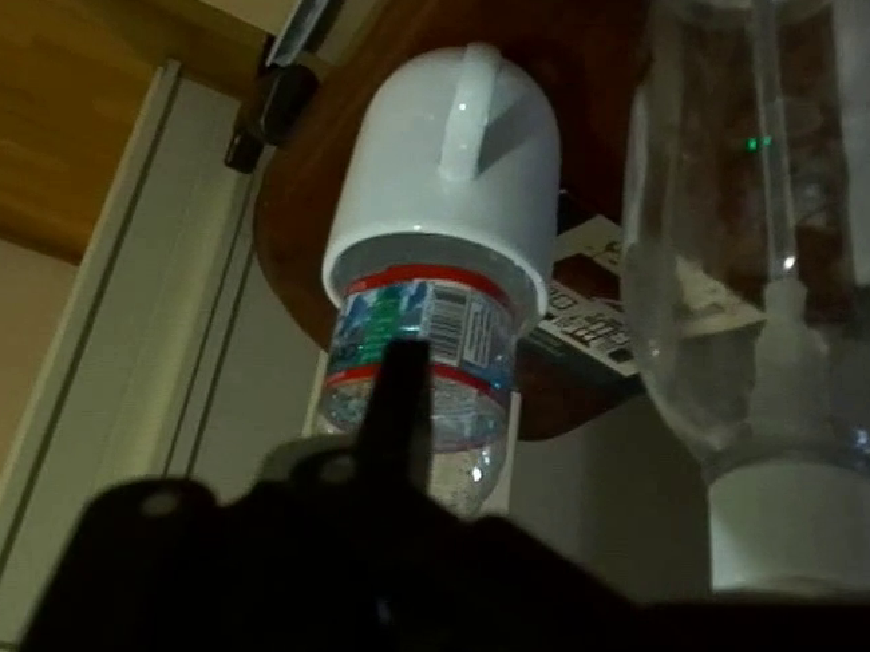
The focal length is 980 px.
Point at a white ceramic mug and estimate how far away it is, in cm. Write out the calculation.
Pixel: (454, 161)
Edges: (349, 168), (557, 184)
Span in pixels = √((557 − 349)² + (184 − 168)²) = 209 px
Real span ≈ 7.6 cm
Depth = focal length × real span / span in pixels = 980 × 7.6 / 209 = 35.6 cm
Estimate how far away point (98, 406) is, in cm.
164.4
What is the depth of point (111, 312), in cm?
172.9
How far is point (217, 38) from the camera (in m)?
1.90
